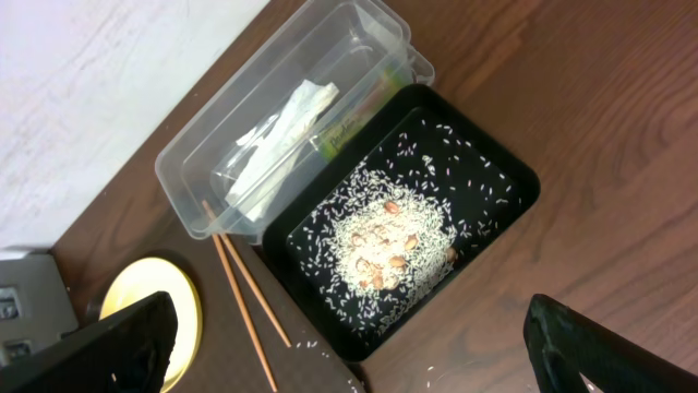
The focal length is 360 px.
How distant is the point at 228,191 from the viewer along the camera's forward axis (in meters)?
0.500

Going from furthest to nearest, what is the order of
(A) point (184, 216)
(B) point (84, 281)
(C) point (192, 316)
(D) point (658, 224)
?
(B) point (84, 281) → (C) point (192, 316) → (A) point (184, 216) → (D) point (658, 224)

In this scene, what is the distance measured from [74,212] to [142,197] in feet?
0.486

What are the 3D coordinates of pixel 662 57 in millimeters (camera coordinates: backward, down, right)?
(-348, -136, 314)

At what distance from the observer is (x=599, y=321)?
0.325 metres

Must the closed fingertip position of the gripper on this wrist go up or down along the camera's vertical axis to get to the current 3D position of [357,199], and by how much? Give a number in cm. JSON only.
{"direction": "up", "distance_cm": 3.0}

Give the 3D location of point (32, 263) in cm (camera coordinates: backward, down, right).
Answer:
(-58.7, 11.5, -52.5)

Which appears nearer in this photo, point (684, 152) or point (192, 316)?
point (684, 152)

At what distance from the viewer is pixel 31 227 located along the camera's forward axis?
578 mm

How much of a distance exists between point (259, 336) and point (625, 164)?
1.463 ft

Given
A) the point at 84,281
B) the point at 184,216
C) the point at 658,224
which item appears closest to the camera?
the point at 658,224

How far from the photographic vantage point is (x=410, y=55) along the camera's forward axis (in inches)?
15.50

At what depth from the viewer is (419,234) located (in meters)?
0.397

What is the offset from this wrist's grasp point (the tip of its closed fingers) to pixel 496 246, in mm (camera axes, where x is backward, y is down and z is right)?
(-275, 19, 158)

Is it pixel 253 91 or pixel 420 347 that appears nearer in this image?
pixel 420 347

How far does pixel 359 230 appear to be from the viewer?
42.3 centimetres

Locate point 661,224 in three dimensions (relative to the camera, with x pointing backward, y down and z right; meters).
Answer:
(-0.322, 0.027, 0.290)

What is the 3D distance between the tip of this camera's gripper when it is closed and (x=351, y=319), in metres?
0.332

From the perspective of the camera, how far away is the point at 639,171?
336 millimetres

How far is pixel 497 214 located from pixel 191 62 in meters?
0.494

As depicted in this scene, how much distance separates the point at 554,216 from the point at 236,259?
1.259 feet

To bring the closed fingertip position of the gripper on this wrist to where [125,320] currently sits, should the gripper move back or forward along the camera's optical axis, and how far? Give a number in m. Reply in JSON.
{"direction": "back", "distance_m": 0.019}

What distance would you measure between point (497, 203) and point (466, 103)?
12.3cm

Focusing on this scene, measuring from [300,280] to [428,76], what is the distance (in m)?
0.290

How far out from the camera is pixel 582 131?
36.1 centimetres

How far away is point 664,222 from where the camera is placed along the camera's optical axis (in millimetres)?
322

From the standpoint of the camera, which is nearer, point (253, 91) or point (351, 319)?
point (351, 319)
